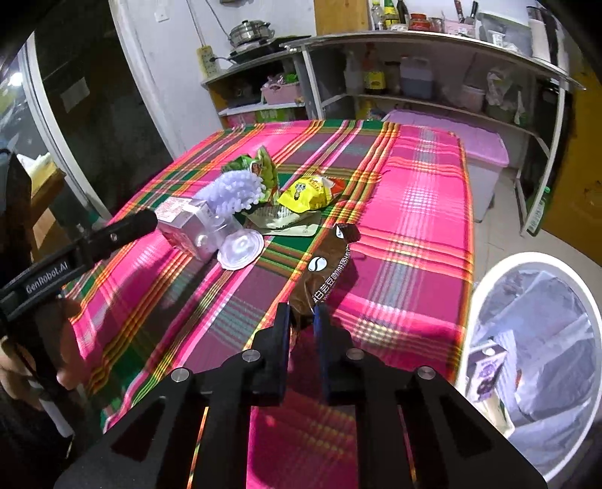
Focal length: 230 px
sensor-to-purple lidded box at (470, 139) distance (metres):
0.62
deeper of point (219, 378) and the green packet at (260, 166):
green packet at (260, 166)
distance from camera to the white-rimmed trash bin at (493, 274) (metres):
0.15
the flat beige packet at (286, 222) observed depth (metres):
0.21
the pink plaid tablecloth at (414, 211) vs the brown snack wrapper at (327, 267) farther:
pink plaid tablecloth
camera distance difference the yellow packet at (307, 192) vs point (329, 443) (metres):
0.11
